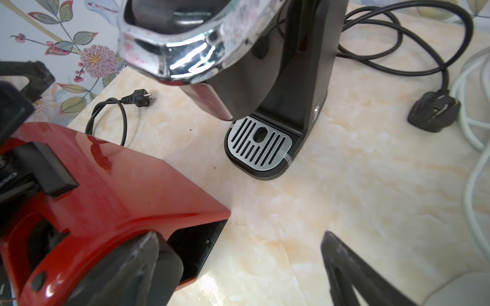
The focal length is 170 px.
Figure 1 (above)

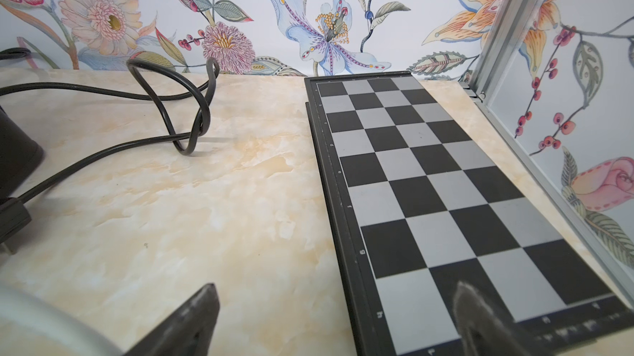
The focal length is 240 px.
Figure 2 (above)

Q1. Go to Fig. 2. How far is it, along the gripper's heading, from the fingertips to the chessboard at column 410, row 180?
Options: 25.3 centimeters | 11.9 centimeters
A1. 11.9 centimeters

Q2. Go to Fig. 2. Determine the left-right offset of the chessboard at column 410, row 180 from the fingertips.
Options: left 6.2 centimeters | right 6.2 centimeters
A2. right 6.2 centimeters

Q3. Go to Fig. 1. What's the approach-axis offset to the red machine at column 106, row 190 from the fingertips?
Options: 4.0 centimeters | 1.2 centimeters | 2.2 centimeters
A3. 4.0 centimeters

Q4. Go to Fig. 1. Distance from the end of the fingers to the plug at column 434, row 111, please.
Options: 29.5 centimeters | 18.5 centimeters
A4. 29.5 centimeters

